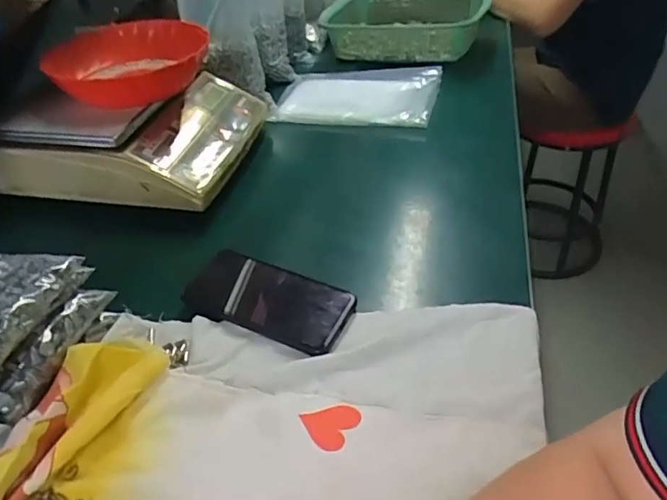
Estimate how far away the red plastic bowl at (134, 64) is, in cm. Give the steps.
Endpoints: (39, 64), (209, 41)
True span ≈ 22.7 cm
Span in the image = √((209 - 39)² + (64 - 41)²) = 172 px
Focal length ≈ 530 px
Depth = focal length · true span / span in the image = 530 · 22.7 / 172 = 69.9 cm
